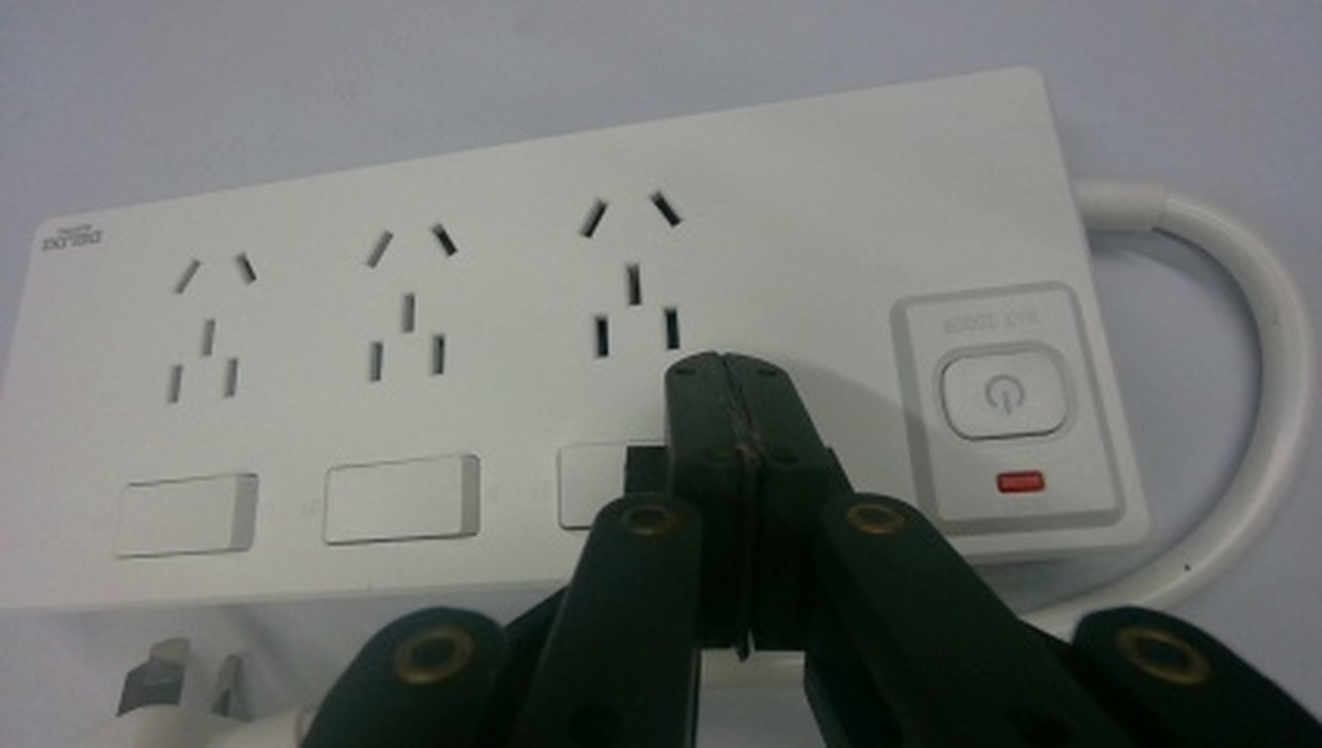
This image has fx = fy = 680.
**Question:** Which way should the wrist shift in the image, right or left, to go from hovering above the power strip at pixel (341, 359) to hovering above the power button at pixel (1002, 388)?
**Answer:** right

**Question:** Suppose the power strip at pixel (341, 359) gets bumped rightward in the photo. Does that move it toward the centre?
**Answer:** yes

